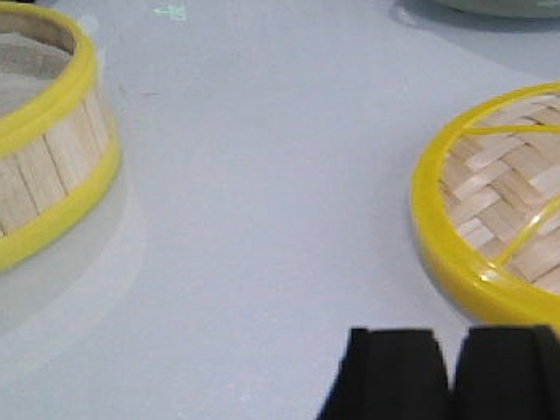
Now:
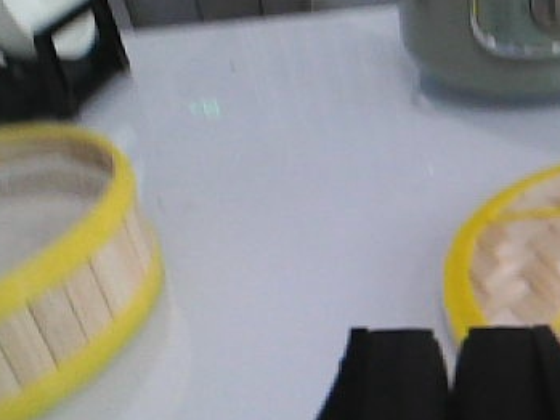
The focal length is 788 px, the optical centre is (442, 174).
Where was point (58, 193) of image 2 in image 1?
[14, 70]
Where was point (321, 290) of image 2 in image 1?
[286, 190]
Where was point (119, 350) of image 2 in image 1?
[72, 232]
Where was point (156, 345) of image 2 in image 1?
[111, 230]
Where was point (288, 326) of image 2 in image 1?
[249, 221]
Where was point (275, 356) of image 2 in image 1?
[234, 249]
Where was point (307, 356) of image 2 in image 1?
[267, 252]
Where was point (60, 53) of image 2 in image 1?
out of view
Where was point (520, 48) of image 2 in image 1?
out of view
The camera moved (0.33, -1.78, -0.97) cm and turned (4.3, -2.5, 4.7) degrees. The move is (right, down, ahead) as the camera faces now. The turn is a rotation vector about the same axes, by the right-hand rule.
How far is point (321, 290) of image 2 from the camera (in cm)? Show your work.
Match in image 1: (286, 190)
Lens distortion: small
Without the rotation = (286, 190) rotated by (-4.3, 2.5, -4.7) degrees = (325, 260)
Disparity in y = 260 - 290 = -30 px
Pixels from centre = 260 - 174 = 86 px
Depth = (focal length * move down - pixels from centre * move ahead) / disparity = (788 * (-1.78) - 86 * (-0.97)) / (-30) = (-1402.64 - (-83.42)) / (-30) = -1319.22 / (-30) = 44.0 cm
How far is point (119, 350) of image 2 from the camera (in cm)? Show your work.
Match in image 1: (72, 232)
Lens distortion: small
Without the rotation = (72, 232) rotated by (-4.3, 2.5, -4.7) degrees = (118, 319)
Disparity in y = 319 - 350 = -31 px
Pixels from centre = 319 - 174 = 145 px
Depth = (focal length * move down - pixels from centre * move ahead) / disparity = (788 * (-1.78) - 145 * (-0.97)) / (-31) = (-1402.64 - (-140.65)) / (-31) = -1261.99 / (-31) = 40.7 cm
